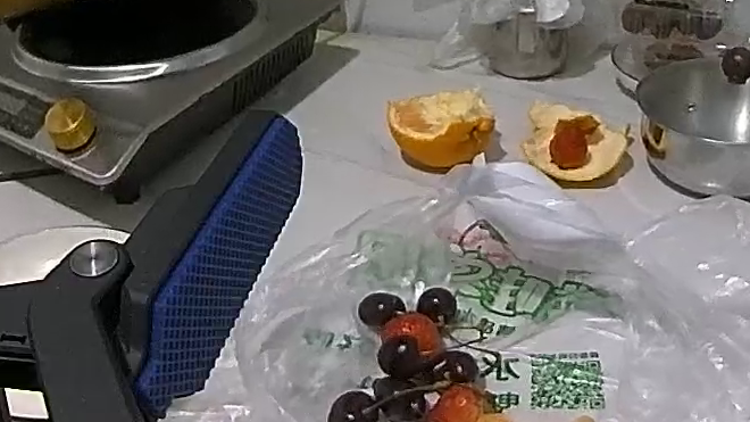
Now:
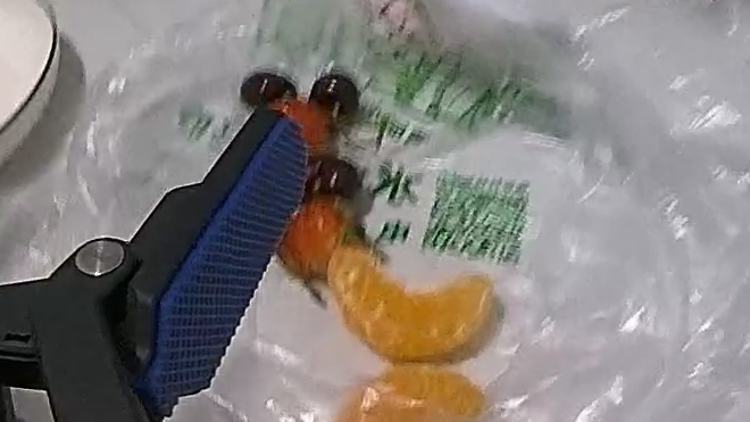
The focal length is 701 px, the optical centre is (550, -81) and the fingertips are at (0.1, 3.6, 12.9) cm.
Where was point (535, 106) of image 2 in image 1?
[591, 296]
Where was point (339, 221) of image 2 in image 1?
[478, 398]
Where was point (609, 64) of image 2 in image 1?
[650, 260]
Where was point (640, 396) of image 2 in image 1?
out of view
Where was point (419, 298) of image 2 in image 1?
out of view
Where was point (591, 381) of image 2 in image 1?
out of view
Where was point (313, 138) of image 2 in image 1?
[427, 341]
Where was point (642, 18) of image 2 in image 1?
[672, 225]
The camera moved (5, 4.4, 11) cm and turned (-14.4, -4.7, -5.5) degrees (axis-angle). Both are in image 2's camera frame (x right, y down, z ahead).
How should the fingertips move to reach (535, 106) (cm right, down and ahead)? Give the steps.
In image 1: (591, 296)
Lens distortion: large, but it mostly cancels out here
Corrected for the turn = (591, 296) rotated by (14.4, 4.7, 5.5) degrees = (617, 98)
Shift in x = 617 - 535 = 82 px
Pixels from centre = 617 - 550 = 67 px
Depth = (focal length · move right - pixels from centre · move ahead) / shift = (701 · 5 - 67 · 11) / 82 = (3505 - 737) / 82 = 2768 / 82 = 33.8 cm
Right of the camera ≈ -0.7 cm
Down from the camera ≈ 9.2 cm
Offset = (right, down, depth) - fingertips = (-0.7, 9.2, 33.8) - (0.1, 3.6, 12.9) = (-0.8, 5.6, 20.9) cm
Is that point where the fingertips would close? no
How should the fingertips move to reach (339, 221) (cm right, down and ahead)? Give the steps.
In image 1: (478, 398)
Lens distortion: large, but it mostly cancels out here
Corrected for the turn = (478, 398) rotated by (14.4, 4.7, 5.5) degrees = (509, 166)
Shift in x = 509 - 339 = 170 px
Pixels from centre = 509 - 550 = -41 px
Depth = (focal length · move right - pixels from centre · move ahead) / shift = (701 · 5 - (-41) · 11) / 170 = (3505 - (-451)) / 170 = 3956 / 170 = 23.3 cm
Right of the camera ≈ -7.7 cm
Down from the camera ≈ 11.1 cm
Offset = (right, down, depth) - fingertips = (-7.7, 11.1, 23.3) - (0.1, 3.6, 12.9) = (-7.8, 7.5, 10.4) cm
Is that point where the fingertips would close? no
